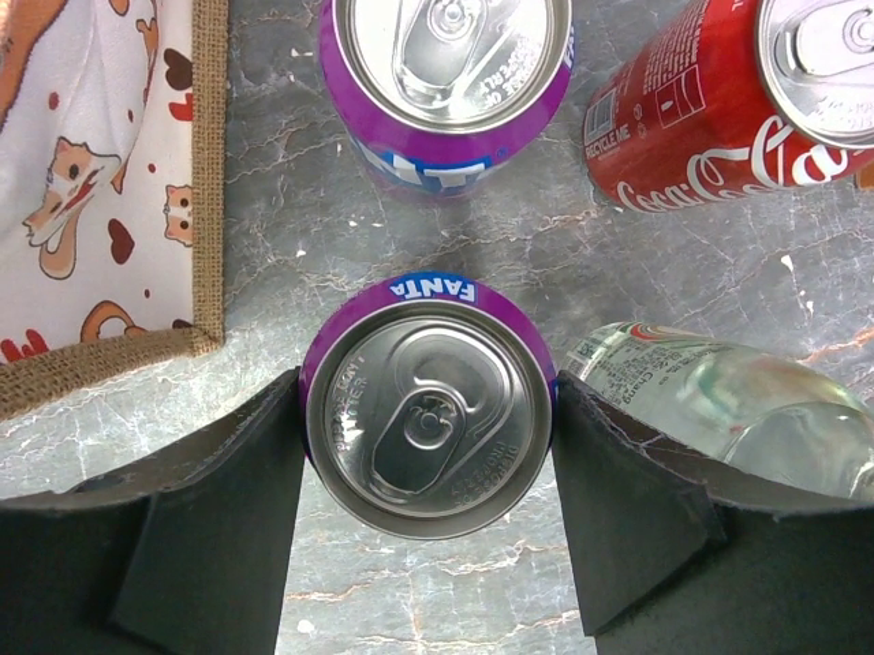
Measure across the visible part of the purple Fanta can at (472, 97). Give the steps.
Actual span: about 5.7 cm
Endpoints: (332, 97), (561, 97)
Span in the image = 561 - 332 = 229 px
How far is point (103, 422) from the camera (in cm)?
23.8
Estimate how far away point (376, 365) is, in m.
0.118
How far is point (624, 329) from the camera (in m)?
0.211
